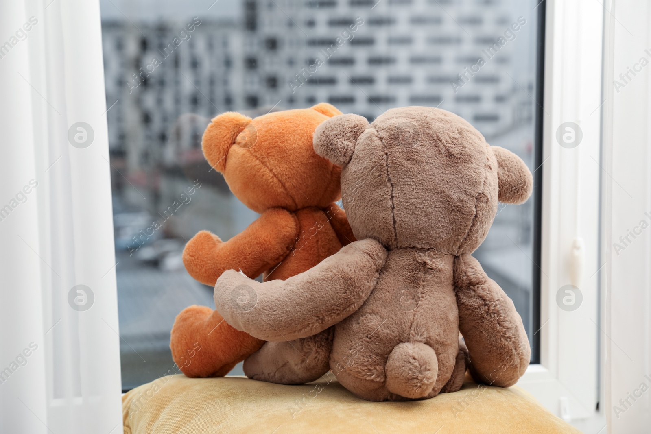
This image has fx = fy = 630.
[request] I'm curious how wide the orange teddy bear at pixel column 269, row 239 is. (in millimeters) Just the number.
[reply] 158
[request] how wide would u say the teddy bear leg at pixel column 208, row 343 is
(in millimeters) Just the number.
[reply] 69
[request] how wide the teddy bear arm at pixel column 301, row 295 is, in millimeters? Just the number.
[reply] 53
[request] The teddy bear head at pixel column 421, row 177: how long, in millimeters? Just the number.
[reply] 189
[request] Measure the straight-line distance from the orange teddy bear at pixel column 269, row 239 to the teddy bear leg at pixel column 208, row 343. (in millimeters) Just the number.
[reply] 129
[request] What's the overall length of the orange teddy bear at pixel column 269, row 239, in millimeters? Just the number.
[reply] 274
